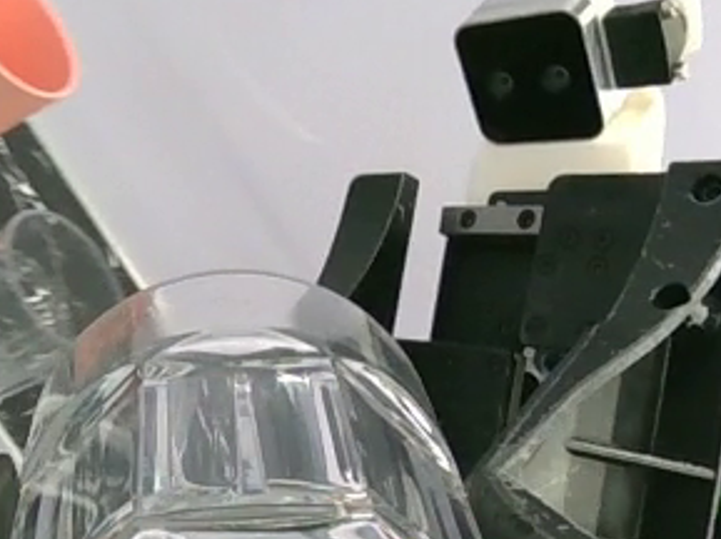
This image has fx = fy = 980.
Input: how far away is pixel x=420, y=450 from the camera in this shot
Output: 13.6 centimeters
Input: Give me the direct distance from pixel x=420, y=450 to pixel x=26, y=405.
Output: 45.7 centimeters
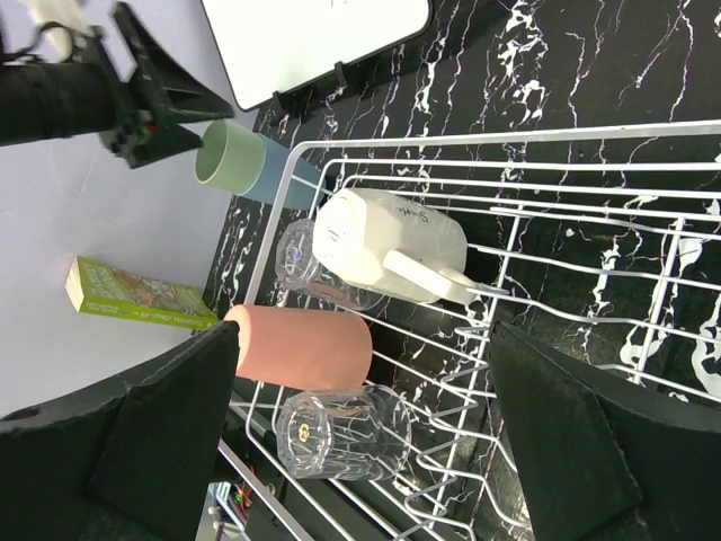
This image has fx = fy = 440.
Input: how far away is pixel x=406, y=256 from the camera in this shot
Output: 31.5 centimeters
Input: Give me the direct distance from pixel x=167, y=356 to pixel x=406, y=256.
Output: 22.2 centimeters
